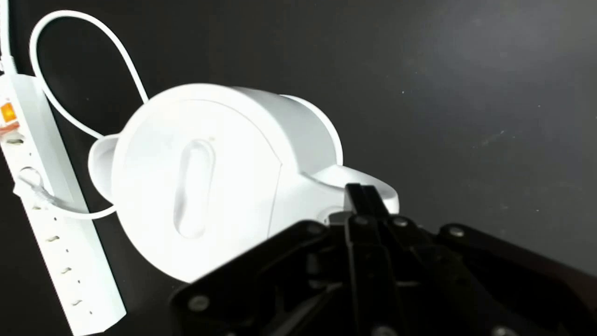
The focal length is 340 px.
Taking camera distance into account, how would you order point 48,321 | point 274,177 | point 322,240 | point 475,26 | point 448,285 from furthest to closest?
point 48,321, point 475,26, point 274,177, point 322,240, point 448,285

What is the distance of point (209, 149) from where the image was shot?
19.4cm

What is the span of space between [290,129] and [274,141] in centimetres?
2.1

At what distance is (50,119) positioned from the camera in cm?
42.7

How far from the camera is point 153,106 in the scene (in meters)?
0.201

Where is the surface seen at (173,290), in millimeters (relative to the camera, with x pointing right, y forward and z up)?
(-159, 431, -152)

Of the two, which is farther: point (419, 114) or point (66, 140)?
point (66, 140)

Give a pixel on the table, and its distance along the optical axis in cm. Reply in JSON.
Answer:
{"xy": [466, 117], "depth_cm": 32.8}

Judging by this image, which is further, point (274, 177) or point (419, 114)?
point (419, 114)

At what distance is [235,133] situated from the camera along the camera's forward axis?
0.189 meters

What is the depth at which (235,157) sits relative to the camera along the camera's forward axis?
0.190 m

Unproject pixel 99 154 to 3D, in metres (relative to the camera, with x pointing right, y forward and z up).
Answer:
(-0.130, 0.221, 0.010)

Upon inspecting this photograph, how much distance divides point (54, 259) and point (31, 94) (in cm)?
20.3

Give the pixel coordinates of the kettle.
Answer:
(329,212)

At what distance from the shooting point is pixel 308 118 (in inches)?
11.47

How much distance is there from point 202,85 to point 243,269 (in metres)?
0.129

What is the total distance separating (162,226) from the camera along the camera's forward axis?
0.684 feet

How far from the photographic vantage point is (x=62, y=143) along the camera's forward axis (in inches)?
17.04

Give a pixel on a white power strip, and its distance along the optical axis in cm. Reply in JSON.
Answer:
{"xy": [61, 224], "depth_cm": 42.5}

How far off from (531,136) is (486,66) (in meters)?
0.077
